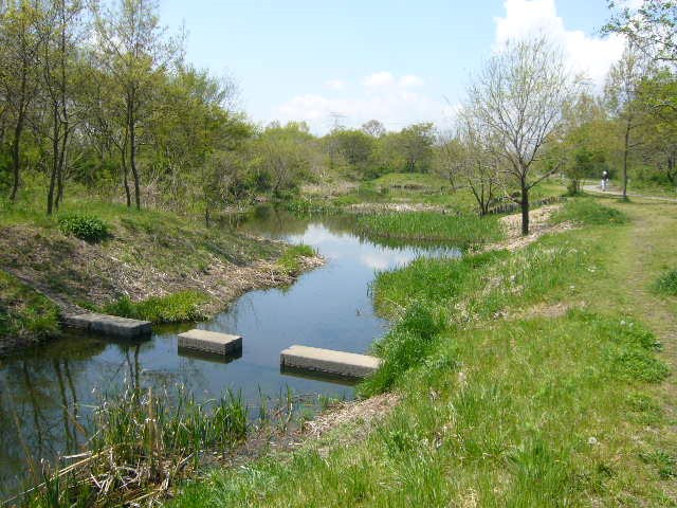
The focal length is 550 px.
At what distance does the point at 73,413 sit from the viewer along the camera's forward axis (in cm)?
801

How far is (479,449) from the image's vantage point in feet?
17.0

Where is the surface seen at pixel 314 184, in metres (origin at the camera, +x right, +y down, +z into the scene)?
(-2.47, -7.19, 56.81)

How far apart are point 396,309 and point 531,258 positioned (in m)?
3.64

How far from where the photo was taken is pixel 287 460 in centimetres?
630

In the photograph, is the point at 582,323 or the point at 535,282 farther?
the point at 535,282

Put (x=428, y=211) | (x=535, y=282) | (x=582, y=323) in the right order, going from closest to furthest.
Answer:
(x=582, y=323), (x=535, y=282), (x=428, y=211)

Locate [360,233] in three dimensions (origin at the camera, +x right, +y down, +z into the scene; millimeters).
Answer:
(1232, -1172, 31094)

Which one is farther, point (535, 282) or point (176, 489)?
point (535, 282)

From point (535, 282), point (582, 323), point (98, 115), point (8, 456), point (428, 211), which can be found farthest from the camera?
point (428, 211)

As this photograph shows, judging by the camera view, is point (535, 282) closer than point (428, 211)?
Yes

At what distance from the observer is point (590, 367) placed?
6.89 metres

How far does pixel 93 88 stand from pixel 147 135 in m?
6.38

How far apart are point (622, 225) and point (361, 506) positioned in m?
18.6

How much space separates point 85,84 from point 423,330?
13.6 m

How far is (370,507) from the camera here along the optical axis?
4.43 meters

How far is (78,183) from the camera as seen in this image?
2469 cm

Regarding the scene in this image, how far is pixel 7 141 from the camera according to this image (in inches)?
848

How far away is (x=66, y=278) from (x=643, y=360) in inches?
475

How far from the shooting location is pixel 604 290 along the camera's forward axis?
1062 centimetres

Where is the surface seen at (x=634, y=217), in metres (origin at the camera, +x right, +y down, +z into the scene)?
(12.02, -1.48, 22.25)

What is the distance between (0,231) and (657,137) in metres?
30.8

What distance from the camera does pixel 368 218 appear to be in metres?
32.4
